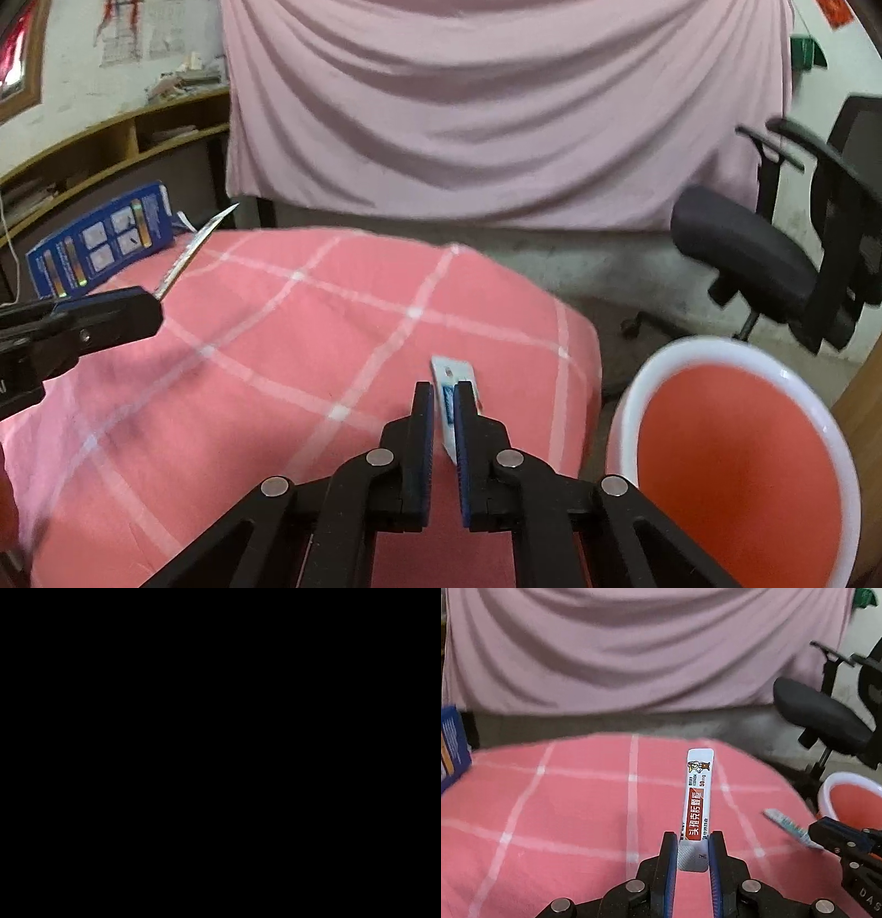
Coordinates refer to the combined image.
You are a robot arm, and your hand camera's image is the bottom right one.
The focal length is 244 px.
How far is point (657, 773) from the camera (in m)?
0.264
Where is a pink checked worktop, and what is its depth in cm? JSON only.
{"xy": [530, 847], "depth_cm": 14.9}
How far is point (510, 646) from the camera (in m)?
0.636
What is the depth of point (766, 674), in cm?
98.6
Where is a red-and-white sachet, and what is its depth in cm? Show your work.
Position in the image: (697, 799)
Edges: (683, 809), (709, 810)
Size in pixels = √((709 − 683)² + (810 − 809)²) = 26 px
Real size ≈ 1.4 cm
Distance = focal length × real size ÷ size in pixels = 244 × 1.4 ÷ 26 = 13.1 cm
